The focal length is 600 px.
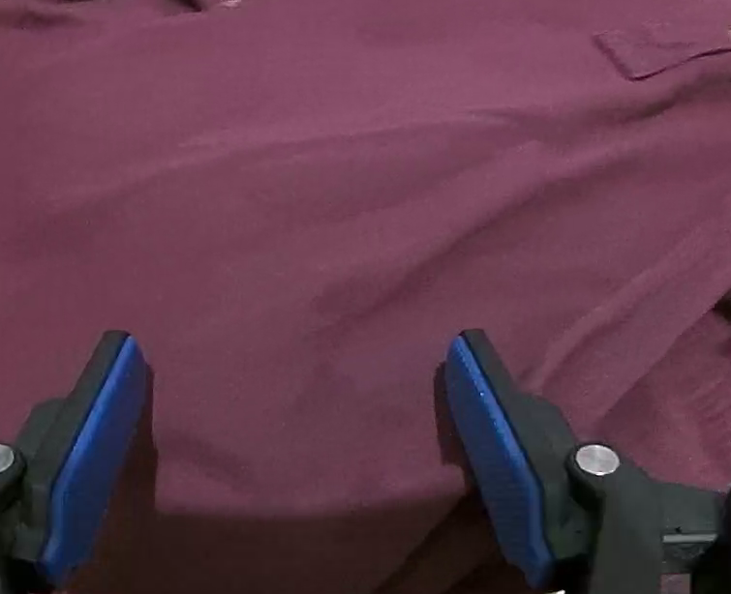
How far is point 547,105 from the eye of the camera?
166 mm

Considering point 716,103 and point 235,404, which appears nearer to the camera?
point 235,404

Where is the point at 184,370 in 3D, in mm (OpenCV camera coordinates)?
(-42, 18, 135)

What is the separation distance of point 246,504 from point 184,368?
0.118 ft

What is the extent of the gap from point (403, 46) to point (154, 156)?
89 millimetres

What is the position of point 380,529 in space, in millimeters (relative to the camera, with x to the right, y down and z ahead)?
(4, 48, 117)

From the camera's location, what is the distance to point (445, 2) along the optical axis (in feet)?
0.634

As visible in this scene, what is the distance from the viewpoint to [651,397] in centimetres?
12.5

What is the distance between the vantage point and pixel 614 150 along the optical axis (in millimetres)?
161

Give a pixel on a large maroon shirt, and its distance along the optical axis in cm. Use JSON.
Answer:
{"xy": [295, 150], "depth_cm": 15.8}

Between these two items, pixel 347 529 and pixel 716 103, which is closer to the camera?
pixel 347 529

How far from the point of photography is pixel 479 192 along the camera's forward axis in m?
0.154

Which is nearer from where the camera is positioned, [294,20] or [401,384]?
[401,384]

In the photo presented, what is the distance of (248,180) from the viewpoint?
0.156 metres

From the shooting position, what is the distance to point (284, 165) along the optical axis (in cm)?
15.6

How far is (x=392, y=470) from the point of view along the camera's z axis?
0.403 ft

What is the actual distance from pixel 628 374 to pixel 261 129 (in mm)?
119

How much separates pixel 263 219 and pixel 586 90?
0.108 meters
